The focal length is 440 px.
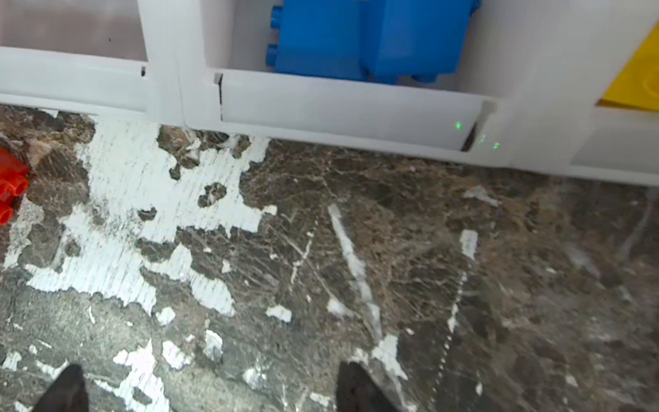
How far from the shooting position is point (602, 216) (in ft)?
0.716

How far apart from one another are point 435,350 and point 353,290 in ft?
0.131

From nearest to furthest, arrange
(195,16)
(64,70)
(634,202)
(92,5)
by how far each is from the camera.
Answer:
(195,16), (64,70), (92,5), (634,202)

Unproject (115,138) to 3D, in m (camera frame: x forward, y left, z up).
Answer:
(0.196, 0.103, 0.030)

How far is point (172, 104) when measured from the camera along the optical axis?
0.159 meters

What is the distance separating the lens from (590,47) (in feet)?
0.455

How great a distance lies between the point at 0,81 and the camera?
0.501 ft

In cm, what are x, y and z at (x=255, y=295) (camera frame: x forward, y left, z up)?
(20.8, 3.5, -3.8)

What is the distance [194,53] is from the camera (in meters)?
0.140

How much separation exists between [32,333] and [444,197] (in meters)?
0.205

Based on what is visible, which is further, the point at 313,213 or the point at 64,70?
the point at 313,213

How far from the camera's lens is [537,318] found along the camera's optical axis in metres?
0.220

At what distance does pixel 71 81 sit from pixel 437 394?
0.646ft

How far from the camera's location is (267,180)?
20.5 centimetres

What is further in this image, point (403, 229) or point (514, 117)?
point (403, 229)

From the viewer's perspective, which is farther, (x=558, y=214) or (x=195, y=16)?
(x=558, y=214)

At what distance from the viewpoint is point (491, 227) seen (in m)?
0.215

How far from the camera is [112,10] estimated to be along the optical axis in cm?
18.8

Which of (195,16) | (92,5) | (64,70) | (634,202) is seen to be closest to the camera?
(195,16)

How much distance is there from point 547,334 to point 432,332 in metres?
0.044

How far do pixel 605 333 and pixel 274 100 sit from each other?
16.1 centimetres

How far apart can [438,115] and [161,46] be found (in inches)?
3.89

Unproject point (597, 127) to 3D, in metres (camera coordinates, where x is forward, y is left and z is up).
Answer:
(0.167, -0.082, 0.025)
